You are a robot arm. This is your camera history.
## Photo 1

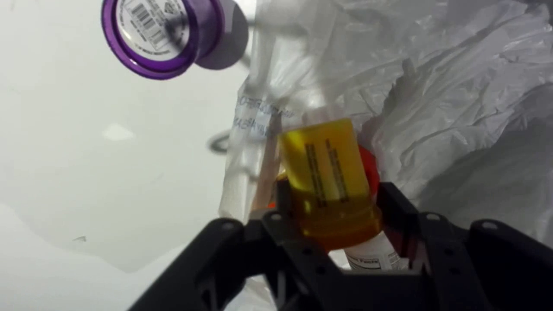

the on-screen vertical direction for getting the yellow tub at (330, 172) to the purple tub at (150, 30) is up
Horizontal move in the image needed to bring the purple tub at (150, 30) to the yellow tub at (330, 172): right.
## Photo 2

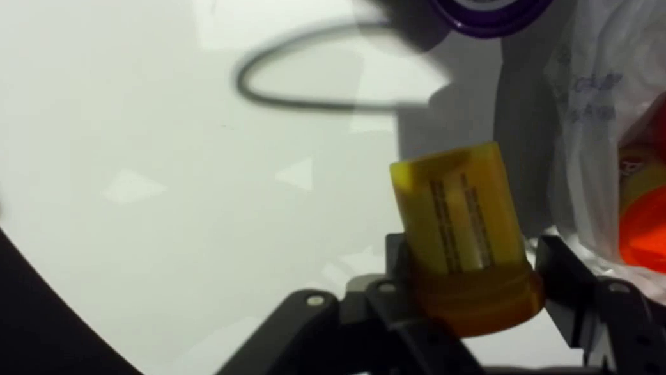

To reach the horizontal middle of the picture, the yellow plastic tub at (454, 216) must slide left.
